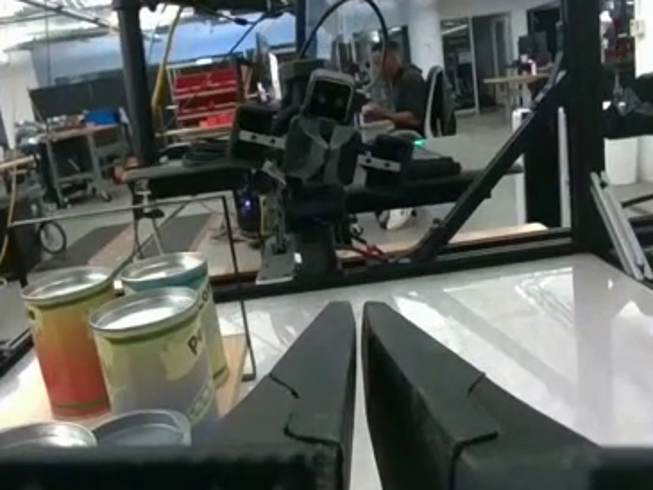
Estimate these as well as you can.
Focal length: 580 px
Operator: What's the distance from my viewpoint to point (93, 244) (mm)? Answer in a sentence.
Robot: In camera coordinates, point (93, 244) has a depth of 4596mm.
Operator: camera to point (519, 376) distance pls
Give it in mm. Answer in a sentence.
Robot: Looking through the camera, point (519, 376) is about 500mm away.
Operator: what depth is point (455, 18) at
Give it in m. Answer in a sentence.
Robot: The camera is separated from point (455, 18) by 4.409m.
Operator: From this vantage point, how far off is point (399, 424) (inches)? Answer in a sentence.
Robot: The estimated depth of point (399, 424) from the camera is 3.1in.
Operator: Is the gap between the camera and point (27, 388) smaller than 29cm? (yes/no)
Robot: no
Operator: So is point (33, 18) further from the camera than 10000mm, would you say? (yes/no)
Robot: no
